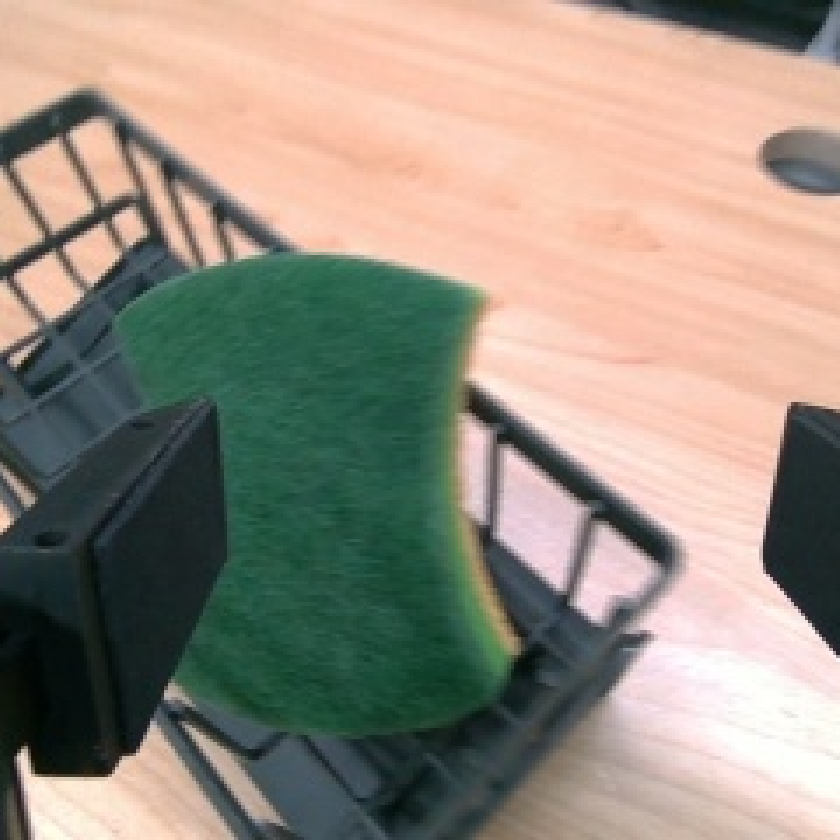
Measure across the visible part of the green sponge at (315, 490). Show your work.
Physical size ≈ 9.7 cm
Edge pixels: (294, 257), (338, 731)
Size in the image = √((338 − 294)² + (731 − 257)²) = 476 px
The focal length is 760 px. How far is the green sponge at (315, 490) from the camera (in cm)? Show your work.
Depth = focal length × physical size / size in the image = 760 × 9.7 / 476 = 15.5 cm
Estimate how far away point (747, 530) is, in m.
0.256
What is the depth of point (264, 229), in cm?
20.4
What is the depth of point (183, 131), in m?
0.391
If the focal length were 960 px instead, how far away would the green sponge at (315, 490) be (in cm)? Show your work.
Depth = focal length × physical size / size in the image = 960 × 9.7 / 476 = 19.6 cm
